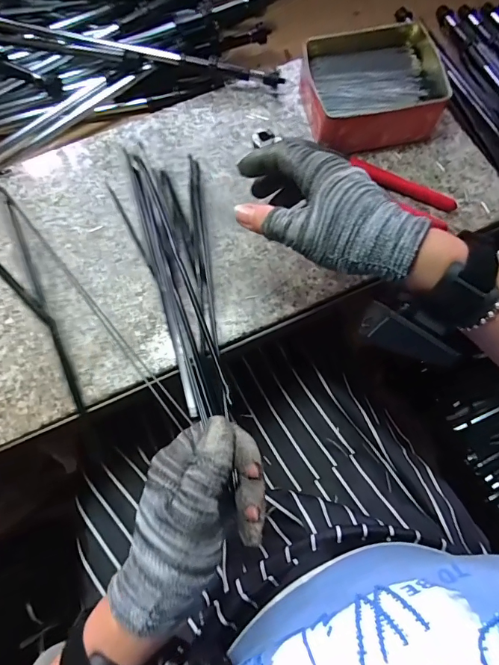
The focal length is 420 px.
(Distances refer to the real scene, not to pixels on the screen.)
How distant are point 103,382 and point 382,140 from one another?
350 millimetres

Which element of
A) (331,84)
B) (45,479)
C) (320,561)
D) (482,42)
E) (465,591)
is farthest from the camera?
(45,479)

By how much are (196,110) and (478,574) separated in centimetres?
45.5

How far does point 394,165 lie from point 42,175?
345mm

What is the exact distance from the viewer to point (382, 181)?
0.396 metres

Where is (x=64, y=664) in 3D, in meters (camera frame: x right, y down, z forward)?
(-0.103, 0.184, 0.231)

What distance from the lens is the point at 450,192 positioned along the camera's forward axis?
39.9 cm

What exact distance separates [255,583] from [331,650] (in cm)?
15.0

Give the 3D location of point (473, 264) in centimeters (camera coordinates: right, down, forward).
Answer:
(13.7, -4.2, 25.5)

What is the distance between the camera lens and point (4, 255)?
383 millimetres

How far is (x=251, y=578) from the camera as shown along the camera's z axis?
36.5 cm

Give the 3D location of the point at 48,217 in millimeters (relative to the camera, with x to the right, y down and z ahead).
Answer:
(-190, -109, 394)

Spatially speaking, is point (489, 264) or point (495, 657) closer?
point (495, 657)

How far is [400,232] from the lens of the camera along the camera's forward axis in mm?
256

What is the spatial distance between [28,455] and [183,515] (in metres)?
0.774

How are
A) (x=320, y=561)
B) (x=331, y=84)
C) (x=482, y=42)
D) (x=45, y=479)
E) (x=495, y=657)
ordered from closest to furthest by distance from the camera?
(x=495, y=657) → (x=320, y=561) → (x=331, y=84) → (x=482, y=42) → (x=45, y=479)

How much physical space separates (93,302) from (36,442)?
25.05 inches

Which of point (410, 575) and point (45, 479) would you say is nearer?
point (410, 575)

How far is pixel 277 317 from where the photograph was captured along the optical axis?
0.364 meters

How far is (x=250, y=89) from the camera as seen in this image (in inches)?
17.21

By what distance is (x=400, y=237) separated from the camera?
0.255m

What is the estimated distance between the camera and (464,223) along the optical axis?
1.276 feet
